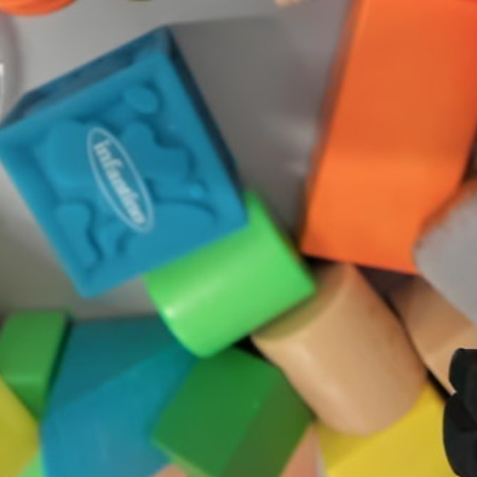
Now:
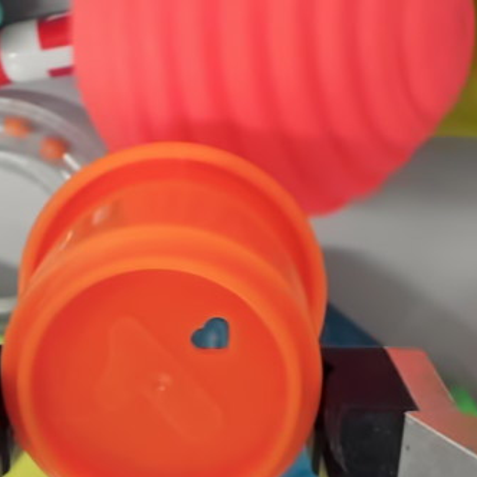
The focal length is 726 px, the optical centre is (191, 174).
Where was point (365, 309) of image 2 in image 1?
hidden
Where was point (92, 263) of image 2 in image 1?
out of view
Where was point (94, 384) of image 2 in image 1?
out of view
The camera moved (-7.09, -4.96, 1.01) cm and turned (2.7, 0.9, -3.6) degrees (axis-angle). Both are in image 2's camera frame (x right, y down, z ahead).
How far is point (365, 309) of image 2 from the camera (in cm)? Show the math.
Same point in image 1: hidden, so can't triangulate
Depth by eye ≈ 23.8 cm
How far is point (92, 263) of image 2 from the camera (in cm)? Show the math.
Same point in image 1: out of view, so can't triangulate
Depth by eye ≈ 9.0 cm
